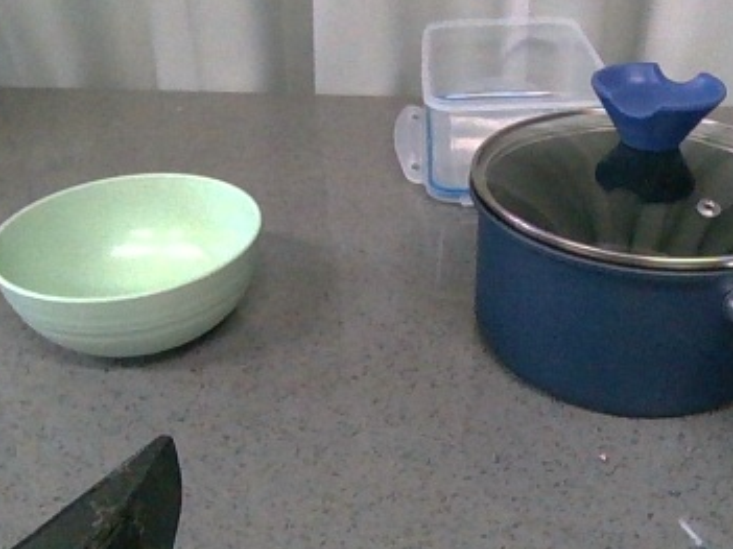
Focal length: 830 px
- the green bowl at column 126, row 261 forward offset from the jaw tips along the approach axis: 34.6 centimeters
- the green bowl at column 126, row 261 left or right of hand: Left
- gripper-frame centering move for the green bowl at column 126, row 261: Left: 19.1 centimeters, then down: 16.7 centimeters
